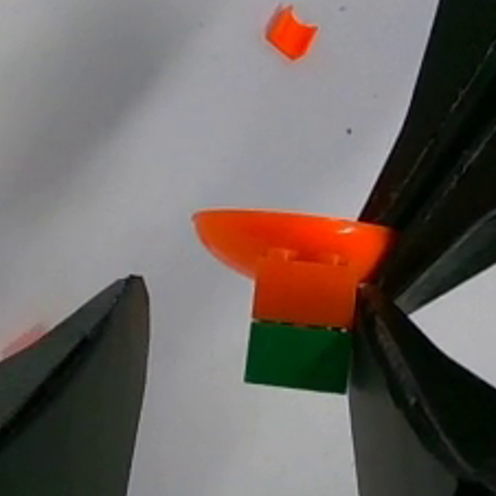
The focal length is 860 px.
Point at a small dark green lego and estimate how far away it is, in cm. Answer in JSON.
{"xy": [292, 356], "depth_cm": 13.1}
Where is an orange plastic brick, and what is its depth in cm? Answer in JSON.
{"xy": [288, 36], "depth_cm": 36.4}
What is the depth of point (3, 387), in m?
0.095
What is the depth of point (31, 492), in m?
0.083
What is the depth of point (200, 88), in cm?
33.8
